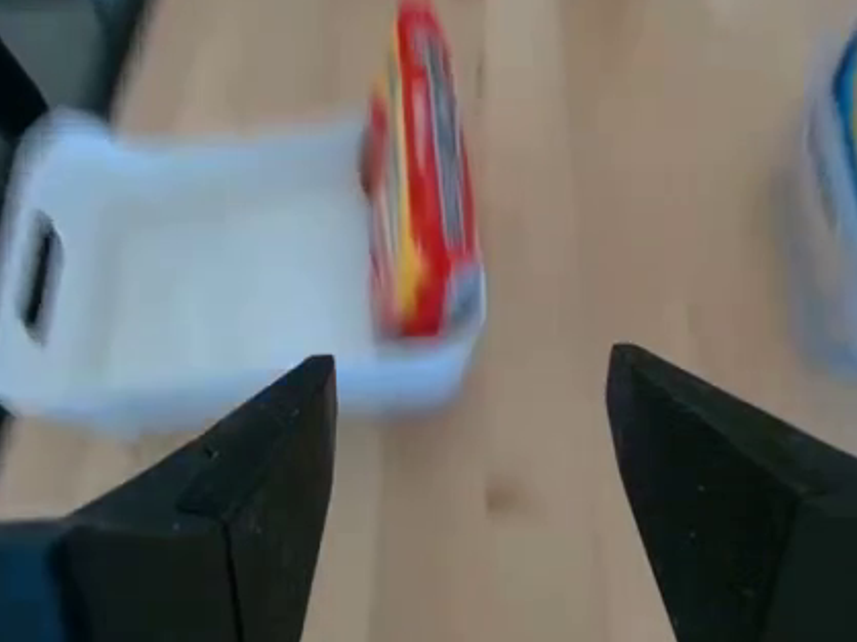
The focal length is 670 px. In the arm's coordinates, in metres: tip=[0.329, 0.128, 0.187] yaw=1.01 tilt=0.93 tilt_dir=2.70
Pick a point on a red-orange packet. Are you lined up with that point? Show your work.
Red-orange packet: at (427, 269)
Where the gripper would land if lowered straight down: (499, 576)
Gap right in the picture ≈ -0.014 m
Gap up in the picture ≈ 0.081 m
Picture right, in the arm's axes = (cos(yaw), sin(yaw)) = (cos(1.01), sin(1.01)) = (0.532, 0.847)
Picture up, in the arm's axes = (-sin(yaw), cos(yaw)) = (-0.847, 0.532)
Move = gap right × picture right + gap up × picture up = -0.014 × (0.532, 0.847) + 0.081 × (-0.847, 0.532) = (-0.076, 0.031) m
New position = tip + move = (0.329, 0.128) + (-0.076, 0.031) = (0.253, 0.159) m
Length of the move = √((-0.076)² + 0.031²) = 0.082 m
Lined up (within 0.02 m)? 0.082 ≥ 0.02, so no
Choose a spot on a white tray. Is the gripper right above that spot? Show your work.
White tray: at (203, 286)
Where the gripper would land if lowered straight down: (499, 576)
Gap right in the picture ≈ -0.144 m
Gap up in the picture ≈ 0.143 m
Picture right, in the arm's axes = (cos(yaw), sin(yaw)) = (cos(1.01), sin(1.01)) = (0.532, 0.847)
Picture up, in the arm's axes = (-sin(yaw), cos(yaw)) = (-0.847, 0.532)
Move = gap right × picture right + gap up × picture up = -0.144 × (0.532, 0.847) + 0.143 × (-0.847, 0.532) = (-0.198, -0.046) m
New position = tip + move = (0.329, 0.128) + (-0.198, -0.046) = (0.131, 0.082) m
Length of the move = √((-0.198)² + (-0.046)²) = 0.203 m
Lined up (within 0.02 m)? 0.203 ≥ 0.02, so no
